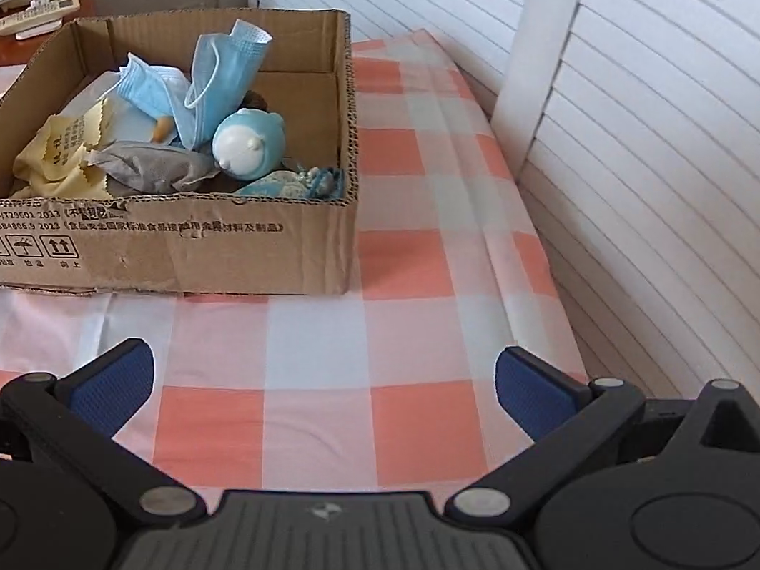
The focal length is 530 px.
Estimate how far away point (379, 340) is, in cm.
29.4
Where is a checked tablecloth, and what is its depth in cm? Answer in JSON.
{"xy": [416, 262], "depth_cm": 33.4}
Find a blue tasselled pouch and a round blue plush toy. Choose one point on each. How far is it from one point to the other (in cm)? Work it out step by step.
Blue tasselled pouch: at (287, 184), depth ≈ 32.4 cm
Round blue plush toy: at (248, 142), depth ≈ 32.2 cm
Difference in the image plane ≈ 3.5 cm
Depth difference = 32.4 − 32.2 = 0.2 cm
Distance = √(difference in the image plane² + depth difference²) = √(3.5² + 0.2²) = 3.5 cm
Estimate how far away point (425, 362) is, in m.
0.284
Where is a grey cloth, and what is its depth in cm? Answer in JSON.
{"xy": [151, 166], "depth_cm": 31.0}
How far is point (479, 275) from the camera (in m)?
0.327
